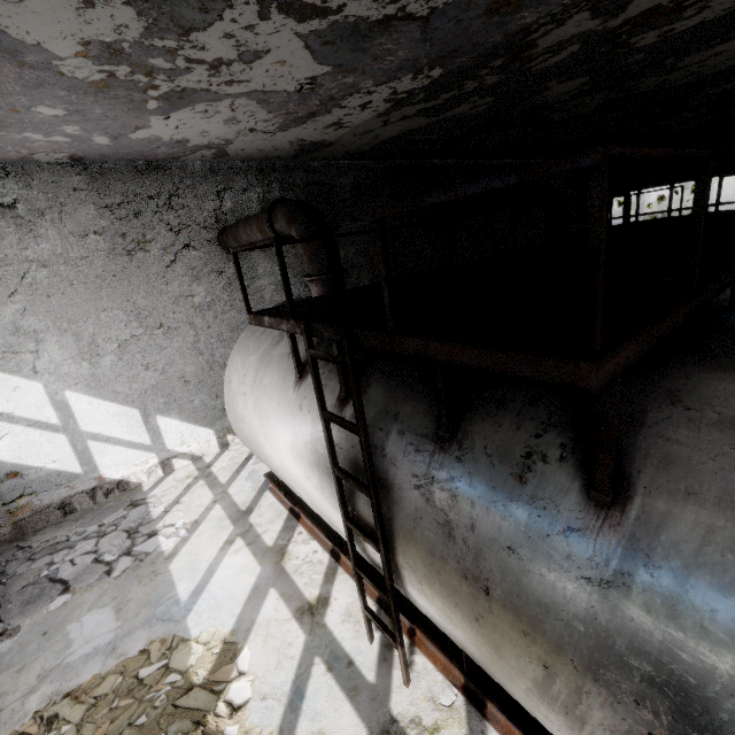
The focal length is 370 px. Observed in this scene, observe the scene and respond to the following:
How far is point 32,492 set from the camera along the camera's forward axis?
24.8ft

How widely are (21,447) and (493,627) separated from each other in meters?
9.15

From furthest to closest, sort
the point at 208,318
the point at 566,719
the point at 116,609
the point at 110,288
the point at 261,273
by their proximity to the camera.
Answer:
the point at 261,273, the point at 208,318, the point at 110,288, the point at 116,609, the point at 566,719

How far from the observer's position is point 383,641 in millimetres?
4465

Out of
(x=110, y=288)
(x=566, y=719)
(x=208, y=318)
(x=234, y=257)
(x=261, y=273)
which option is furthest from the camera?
(x=261, y=273)

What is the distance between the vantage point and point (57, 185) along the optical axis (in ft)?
23.1

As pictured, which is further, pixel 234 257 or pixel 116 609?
pixel 116 609

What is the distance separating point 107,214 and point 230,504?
647cm

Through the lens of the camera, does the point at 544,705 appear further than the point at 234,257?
No

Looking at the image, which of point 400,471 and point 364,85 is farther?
point 364,85

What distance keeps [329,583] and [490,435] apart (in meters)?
4.10

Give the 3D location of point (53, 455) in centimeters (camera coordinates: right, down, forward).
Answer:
(-655, 183, 766)

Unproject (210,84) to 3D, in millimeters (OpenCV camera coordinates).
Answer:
(-2133, -3852, 5000)

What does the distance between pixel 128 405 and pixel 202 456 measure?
2.20 metres

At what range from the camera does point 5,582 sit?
6.33 meters

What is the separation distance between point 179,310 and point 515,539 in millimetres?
8654

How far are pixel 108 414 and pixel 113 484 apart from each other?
166cm

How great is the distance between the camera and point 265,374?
215 inches

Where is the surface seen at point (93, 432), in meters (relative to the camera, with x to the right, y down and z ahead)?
(-5.97, 1.42, 8.02)

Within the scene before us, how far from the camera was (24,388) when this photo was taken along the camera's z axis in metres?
7.22

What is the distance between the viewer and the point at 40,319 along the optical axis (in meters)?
7.20

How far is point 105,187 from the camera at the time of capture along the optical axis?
7.46 meters

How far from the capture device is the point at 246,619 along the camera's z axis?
16.5 feet
